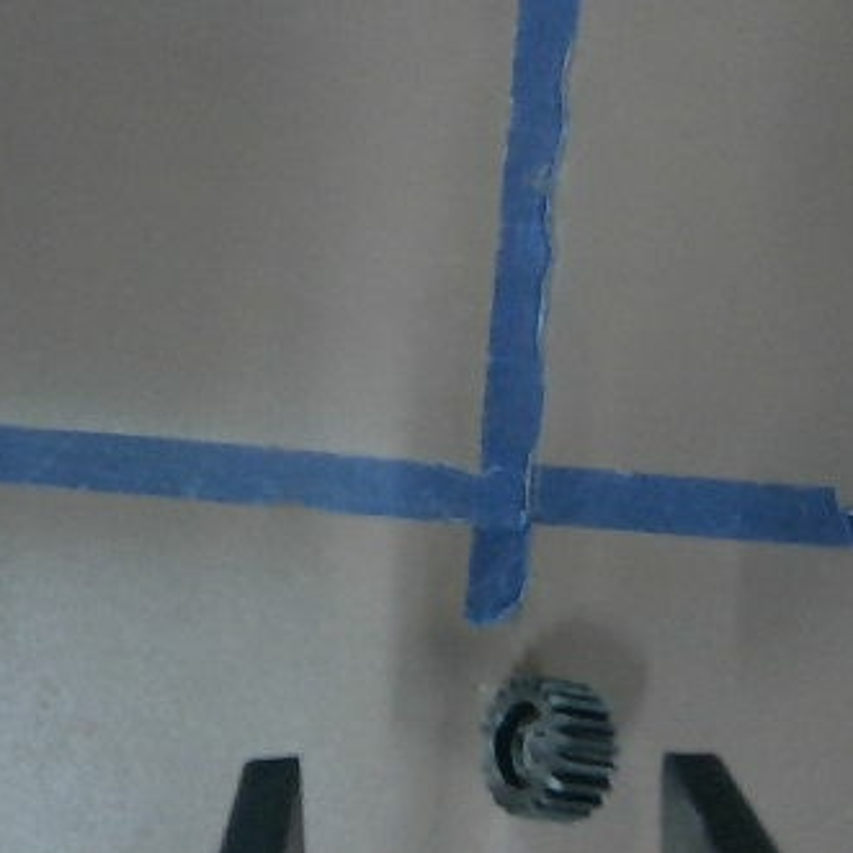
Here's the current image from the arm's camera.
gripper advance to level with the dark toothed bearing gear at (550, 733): 4 centimetres
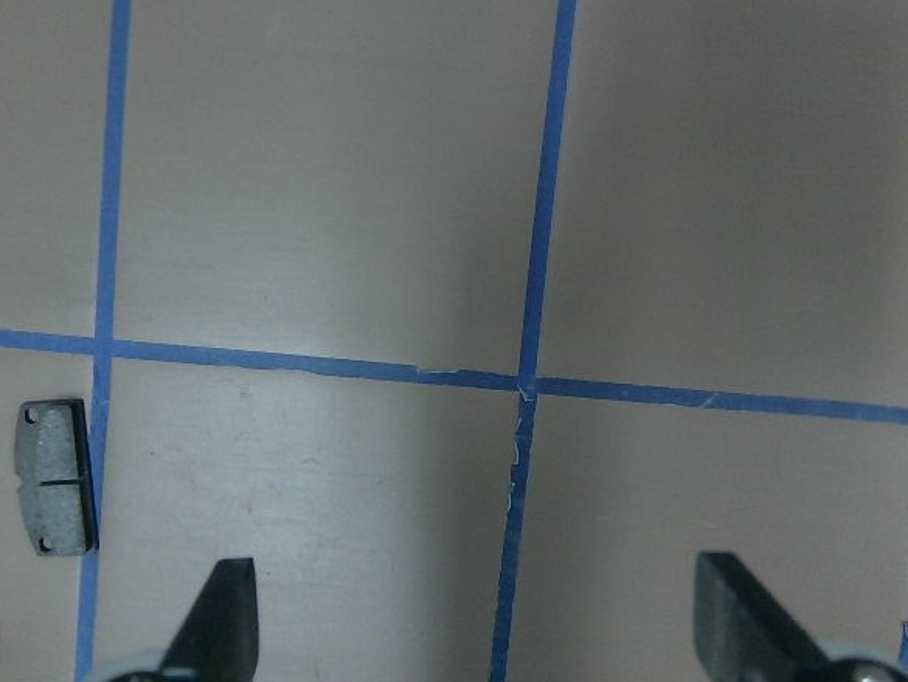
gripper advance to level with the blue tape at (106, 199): 25 centimetres
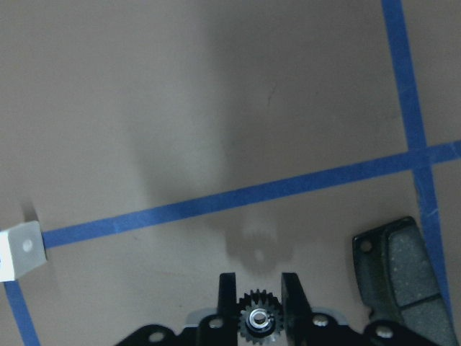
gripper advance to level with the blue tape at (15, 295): 3 centimetres
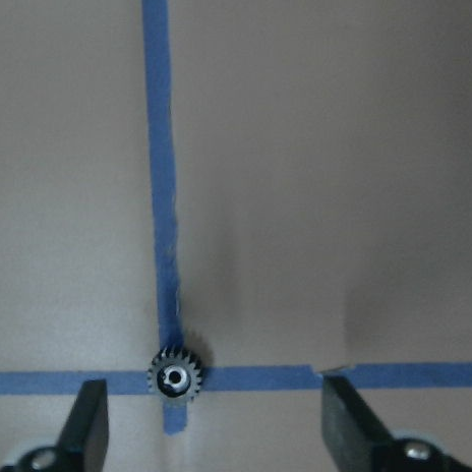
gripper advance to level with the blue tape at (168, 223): 3 centimetres
